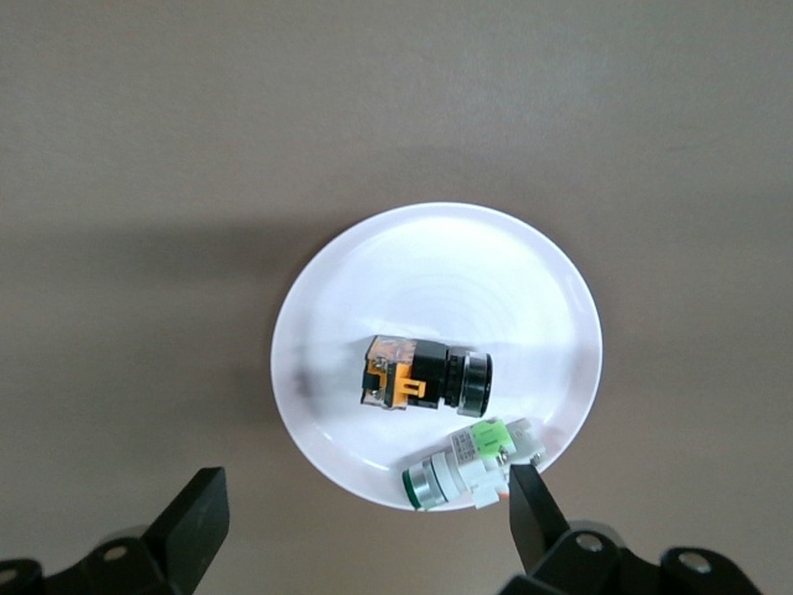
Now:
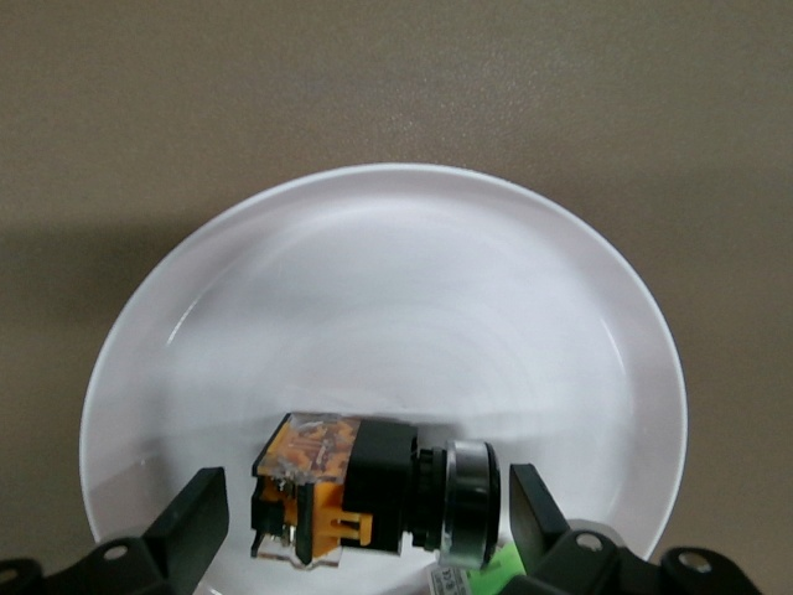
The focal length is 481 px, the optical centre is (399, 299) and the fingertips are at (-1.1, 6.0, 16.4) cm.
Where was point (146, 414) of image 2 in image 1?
[298, 331]
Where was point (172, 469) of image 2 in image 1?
[308, 364]
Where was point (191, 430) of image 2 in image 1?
[321, 342]
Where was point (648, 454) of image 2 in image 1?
[582, 370]
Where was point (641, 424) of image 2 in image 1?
[579, 352]
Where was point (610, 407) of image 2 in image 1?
[562, 342]
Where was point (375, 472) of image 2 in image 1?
[428, 361]
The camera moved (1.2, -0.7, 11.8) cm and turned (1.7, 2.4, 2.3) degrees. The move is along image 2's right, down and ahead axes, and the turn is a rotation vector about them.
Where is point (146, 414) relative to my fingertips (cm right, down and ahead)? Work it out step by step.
Same point in image 1: (298, 331)
Lens distortion: small
With the camera's turn undone = (298, 331) rotated by (-1.7, -2.4, -2.3) degrees = (278, 350)
Shift in x = 278 - 146 = 132 px
Pixels from centre = 278 - 399 = -121 px
Depth = (focal length * move right - pixels from centre * move ahead) / shift = (481 * 1.2 - (-121) * 11.8) / 132 = (577.2 - (-1427.8)) / 132 = 2005 / 132 = 15.2 cm
Right of the camera = (x - centre x) * depth / focal length = (146 - 399) * 15.2 / 481 = -8.0 cm
Down from the camera = (y - centre y) * depth / focal length = (414 - 299) * 15.2 / 481 = 3.6 cm
From the fingertips = (right, down, depth) - fingertips = (-8.0, 3.6, 15.2) - (-1.1, 6.0, 16.4) = (-6.9, -2.4, -1.2) cm
Would closing now pinch that exact spot? no
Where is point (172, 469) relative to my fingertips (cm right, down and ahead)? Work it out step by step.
Same point in image 1: (308, 364)
Lens distortion: small
With the camera's turn undone = (308, 364) rotated by (-1.7, -2.4, -2.3) degrees = (290, 383)
Shift in x = 290 - 172 = 118 px
Pixels from centre = 290 - 399 = -109 px
Depth = (focal length * move right - pixels from centre * move ahead) / shift = (481 * 1.2 - (-109) * 11.8) / 118 = (577.2 - (-1286.2)) / 118 = 1863.4 / 118 = 15.8 cm
Right of the camera = (x - centre x) * depth / focal length = (172 - 399) * 15.8 / 481 = -7.5 cm
Down from the camera = (y - centre y) * depth / focal length = (469 - 299) * 15.8 / 481 = 5.6 cm
From the fingertips = (right, down, depth) - fingertips = (-7.5, 5.6, 15.8) - (-1.1, 6.0, 16.4) = (-6.4, -0.4, -0.6) cm
Would closing now pinch that exact spot? no
